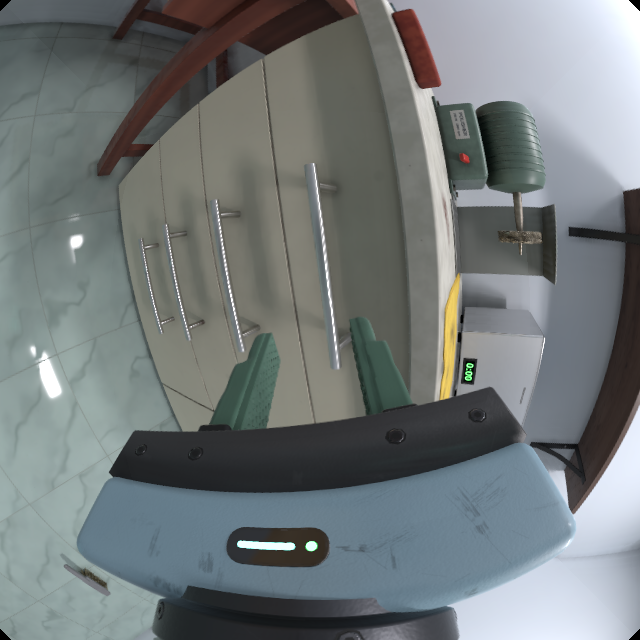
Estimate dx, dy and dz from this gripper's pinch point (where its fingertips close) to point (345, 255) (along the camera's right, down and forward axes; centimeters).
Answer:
(3.0, -7.8, 11.7)

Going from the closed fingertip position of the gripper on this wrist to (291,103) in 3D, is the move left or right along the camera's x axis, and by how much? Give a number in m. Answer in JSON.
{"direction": "left", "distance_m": 0.029}

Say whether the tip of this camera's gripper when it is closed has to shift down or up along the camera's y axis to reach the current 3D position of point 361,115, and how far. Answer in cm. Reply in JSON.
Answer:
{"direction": "up", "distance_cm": 21.2}

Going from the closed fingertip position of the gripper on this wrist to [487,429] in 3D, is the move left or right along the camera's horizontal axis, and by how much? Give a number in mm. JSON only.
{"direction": "right", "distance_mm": 42}

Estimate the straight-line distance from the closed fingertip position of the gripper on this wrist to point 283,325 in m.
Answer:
0.20

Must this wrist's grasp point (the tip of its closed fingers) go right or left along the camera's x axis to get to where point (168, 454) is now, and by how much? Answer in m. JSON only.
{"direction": "left", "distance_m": 0.038}

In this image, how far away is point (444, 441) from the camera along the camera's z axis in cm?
5.0

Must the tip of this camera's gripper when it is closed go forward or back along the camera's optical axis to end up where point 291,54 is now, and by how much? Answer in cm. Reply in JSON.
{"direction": "forward", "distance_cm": 5.6}

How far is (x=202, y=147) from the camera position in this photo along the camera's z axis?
1.066ft

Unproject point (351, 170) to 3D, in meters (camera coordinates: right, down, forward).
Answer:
(0.031, -0.147, 0.234)

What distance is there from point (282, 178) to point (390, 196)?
5.09 inches

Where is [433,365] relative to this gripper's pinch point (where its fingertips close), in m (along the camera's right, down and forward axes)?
(0.107, 0.030, 0.074)

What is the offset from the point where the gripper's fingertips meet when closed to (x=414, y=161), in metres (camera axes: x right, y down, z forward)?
(0.079, -0.137, 0.025)

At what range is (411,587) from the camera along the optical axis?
0.079 ft

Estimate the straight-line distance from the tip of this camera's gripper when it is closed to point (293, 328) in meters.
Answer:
0.19

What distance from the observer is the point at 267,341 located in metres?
0.14

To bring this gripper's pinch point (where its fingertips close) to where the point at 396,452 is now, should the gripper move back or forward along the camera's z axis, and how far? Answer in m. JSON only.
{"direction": "back", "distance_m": 0.101}

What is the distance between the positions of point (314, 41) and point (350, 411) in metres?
0.47

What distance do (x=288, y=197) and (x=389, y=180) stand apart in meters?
0.12

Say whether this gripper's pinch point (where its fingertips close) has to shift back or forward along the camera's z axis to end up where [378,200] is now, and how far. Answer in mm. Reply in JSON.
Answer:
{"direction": "forward", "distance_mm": 80}
